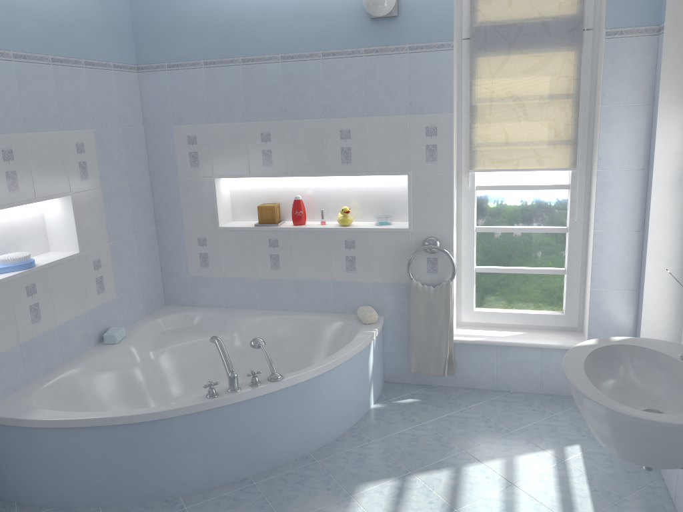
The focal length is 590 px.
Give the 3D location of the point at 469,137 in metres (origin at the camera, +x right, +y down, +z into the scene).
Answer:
(0.75, -0.70, 3.48)

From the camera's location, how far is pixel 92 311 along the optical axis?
133 inches

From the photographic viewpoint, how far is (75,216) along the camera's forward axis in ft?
10.6

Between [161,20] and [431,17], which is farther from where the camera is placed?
[161,20]

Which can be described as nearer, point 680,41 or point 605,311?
point 680,41

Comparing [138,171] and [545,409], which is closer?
[545,409]

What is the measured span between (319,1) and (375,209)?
49.9 inches

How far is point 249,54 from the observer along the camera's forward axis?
11.6 feet

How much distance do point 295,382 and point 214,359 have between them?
98 centimetres

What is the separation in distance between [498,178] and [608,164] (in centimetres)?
61

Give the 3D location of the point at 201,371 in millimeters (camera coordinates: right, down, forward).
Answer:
(-867, 714, 3668)

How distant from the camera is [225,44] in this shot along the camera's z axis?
11.7ft

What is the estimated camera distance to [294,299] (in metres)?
3.84

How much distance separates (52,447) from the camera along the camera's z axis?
8.62 feet

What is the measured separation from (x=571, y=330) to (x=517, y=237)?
2.18 ft

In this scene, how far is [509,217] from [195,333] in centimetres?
210

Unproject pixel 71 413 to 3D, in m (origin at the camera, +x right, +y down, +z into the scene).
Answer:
(-1.20, 0.70, 2.63)

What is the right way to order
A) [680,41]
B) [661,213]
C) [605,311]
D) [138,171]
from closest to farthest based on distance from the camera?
1. [680,41]
2. [661,213]
3. [605,311]
4. [138,171]

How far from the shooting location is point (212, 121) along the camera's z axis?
3701 mm

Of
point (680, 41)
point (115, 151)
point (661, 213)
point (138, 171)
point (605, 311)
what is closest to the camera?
point (680, 41)

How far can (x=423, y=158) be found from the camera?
134 inches

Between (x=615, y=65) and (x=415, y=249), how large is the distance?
56.7 inches

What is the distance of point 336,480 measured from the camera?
281 cm
